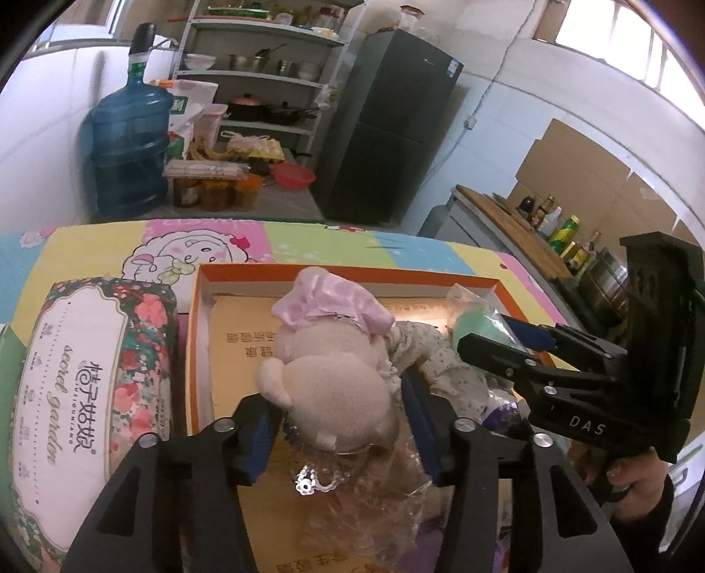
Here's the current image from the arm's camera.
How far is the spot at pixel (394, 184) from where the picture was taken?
Around 1.922 meters.
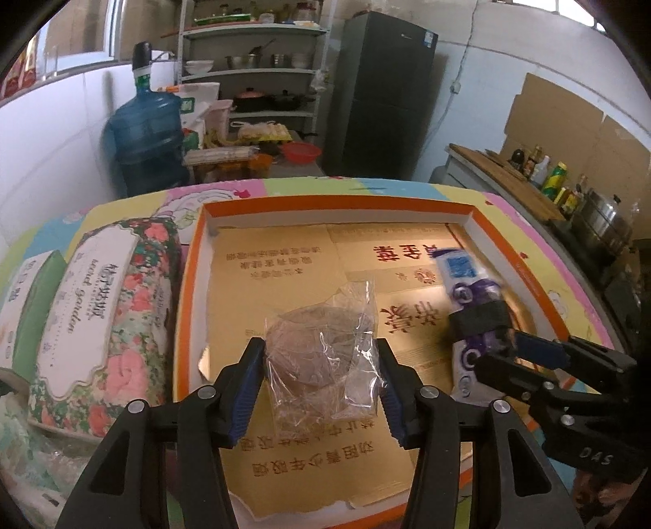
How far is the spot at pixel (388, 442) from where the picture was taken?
Around 0.115 meters.
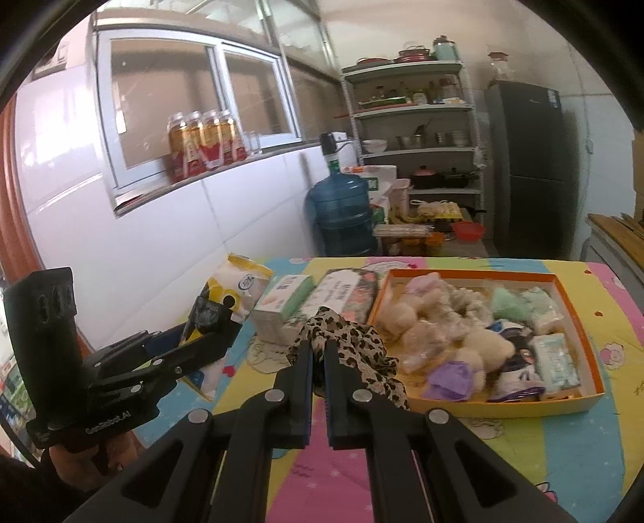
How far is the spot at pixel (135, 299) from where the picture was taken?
Around 0.409 meters.
